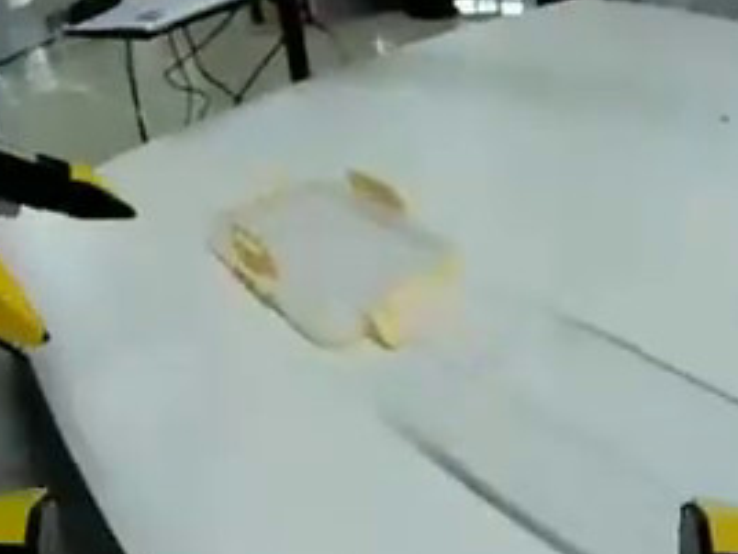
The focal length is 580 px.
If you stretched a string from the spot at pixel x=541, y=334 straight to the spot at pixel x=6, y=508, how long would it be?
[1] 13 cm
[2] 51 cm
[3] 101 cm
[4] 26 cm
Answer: [4]
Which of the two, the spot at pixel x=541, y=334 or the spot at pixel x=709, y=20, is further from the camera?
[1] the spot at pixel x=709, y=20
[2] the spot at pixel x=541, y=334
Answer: [1]
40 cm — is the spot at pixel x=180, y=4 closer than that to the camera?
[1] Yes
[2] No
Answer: [2]
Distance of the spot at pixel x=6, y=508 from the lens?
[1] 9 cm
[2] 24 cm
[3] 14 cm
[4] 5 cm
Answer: [1]
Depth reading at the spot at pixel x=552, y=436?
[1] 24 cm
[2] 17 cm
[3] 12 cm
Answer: [1]
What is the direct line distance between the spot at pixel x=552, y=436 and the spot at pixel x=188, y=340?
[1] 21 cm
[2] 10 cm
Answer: [1]
